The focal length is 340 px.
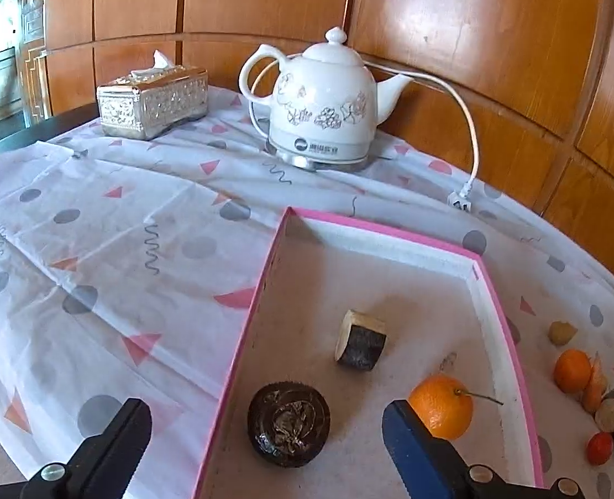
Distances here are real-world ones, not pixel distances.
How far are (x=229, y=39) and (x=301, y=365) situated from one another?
64.7cm

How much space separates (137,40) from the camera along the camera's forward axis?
65.8 cm

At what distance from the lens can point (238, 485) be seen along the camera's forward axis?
5.26 inches

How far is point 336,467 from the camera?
0.495 feet

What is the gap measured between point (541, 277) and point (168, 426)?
0.421 m

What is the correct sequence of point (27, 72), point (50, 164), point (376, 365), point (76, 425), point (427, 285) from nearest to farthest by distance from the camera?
point (76, 425) → point (376, 365) → point (427, 285) → point (50, 164) → point (27, 72)

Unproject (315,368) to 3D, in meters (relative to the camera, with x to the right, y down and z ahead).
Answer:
(0.006, 0.073, 0.200)

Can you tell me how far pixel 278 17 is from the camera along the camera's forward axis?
515 millimetres

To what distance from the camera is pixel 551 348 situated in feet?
0.879

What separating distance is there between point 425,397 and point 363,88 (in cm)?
37.3

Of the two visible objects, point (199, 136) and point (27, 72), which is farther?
point (27, 72)

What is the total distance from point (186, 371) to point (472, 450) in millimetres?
187

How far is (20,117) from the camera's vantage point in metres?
1.893

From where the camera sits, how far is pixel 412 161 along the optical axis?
508 mm

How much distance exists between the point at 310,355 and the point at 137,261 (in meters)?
0.160

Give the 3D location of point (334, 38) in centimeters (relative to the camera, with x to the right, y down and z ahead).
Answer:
(4.4, -28.6, 39.3)

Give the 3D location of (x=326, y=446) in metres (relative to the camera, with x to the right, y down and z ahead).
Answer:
(0.013, 0.104, 0.160)

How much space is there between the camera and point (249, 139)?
50.0 centimetres

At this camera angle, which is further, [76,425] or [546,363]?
[546,363]

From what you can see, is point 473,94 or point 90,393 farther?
point 473,94

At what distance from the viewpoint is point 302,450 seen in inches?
5.49

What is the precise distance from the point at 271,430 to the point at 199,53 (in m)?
0.736

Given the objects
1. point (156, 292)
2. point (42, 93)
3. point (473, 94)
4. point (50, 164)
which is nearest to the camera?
point (156, 292)
